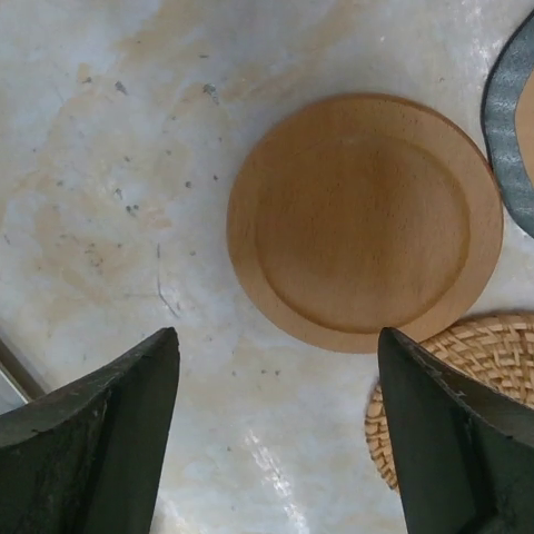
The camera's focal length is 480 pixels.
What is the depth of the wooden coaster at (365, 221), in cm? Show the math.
Actual size ≈ 9.1 cm
Edge pixels: (227, 223), (502, 223)
Size in pixels = 502 - 227 = 275 px
Depth = focal length * actual size / size in pixels = 480 * 9.1 / 275 = 15.9 cm
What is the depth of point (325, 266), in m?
0.168
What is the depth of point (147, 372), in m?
0.112
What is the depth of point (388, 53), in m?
0.140
